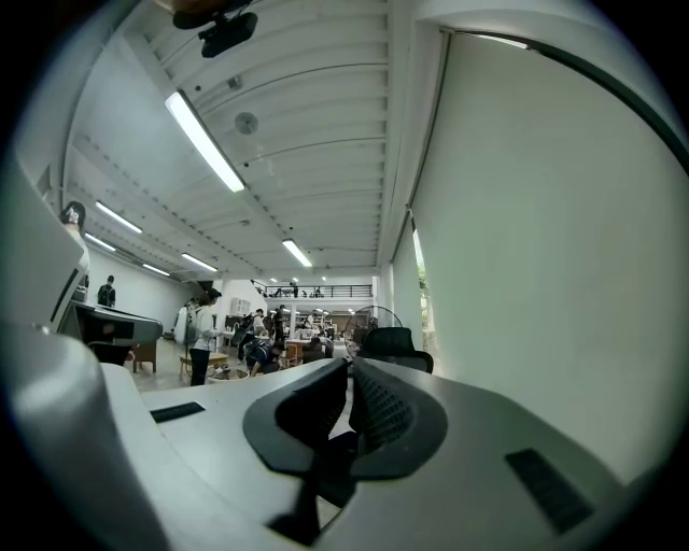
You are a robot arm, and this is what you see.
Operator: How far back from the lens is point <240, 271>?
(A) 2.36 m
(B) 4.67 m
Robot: (B) 4.67 m
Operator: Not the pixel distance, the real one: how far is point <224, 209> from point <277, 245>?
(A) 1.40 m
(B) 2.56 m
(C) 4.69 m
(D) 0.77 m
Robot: (A) 1.40 m
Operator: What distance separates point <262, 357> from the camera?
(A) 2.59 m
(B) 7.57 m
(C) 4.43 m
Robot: (A) 2.59 m
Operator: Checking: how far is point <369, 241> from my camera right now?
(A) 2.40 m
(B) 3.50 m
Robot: (B) 3.50 m
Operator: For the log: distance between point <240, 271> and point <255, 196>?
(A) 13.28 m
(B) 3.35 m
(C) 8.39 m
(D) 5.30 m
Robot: (B) 3.35 m
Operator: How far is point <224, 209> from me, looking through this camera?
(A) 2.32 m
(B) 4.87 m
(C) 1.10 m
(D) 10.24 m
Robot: (A) 2.32 m
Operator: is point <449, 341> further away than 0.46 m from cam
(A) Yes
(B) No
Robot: (A) Yes
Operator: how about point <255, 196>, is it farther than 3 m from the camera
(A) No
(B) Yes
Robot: (A) No
